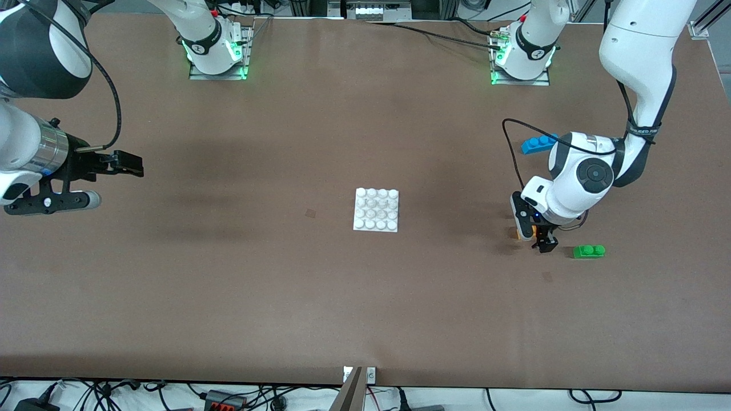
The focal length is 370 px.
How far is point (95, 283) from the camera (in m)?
1.046
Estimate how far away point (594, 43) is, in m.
1.315
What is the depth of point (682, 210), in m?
1.114
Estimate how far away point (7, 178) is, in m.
0.515
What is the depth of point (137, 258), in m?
1.068
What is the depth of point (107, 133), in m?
1.201
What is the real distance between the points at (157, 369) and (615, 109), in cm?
156.9
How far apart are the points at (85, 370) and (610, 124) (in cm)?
168.4
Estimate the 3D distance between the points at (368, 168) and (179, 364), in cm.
75.1
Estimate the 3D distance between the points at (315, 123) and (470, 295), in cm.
71.2
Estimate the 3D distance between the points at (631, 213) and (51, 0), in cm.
137.6
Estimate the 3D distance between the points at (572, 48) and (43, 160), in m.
1.496
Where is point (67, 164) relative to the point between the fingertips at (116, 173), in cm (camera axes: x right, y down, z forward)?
3.2, 0.0, -15.9
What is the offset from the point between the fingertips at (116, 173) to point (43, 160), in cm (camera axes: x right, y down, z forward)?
3.7, -0.2, -20.6
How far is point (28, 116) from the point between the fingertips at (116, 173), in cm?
23.9
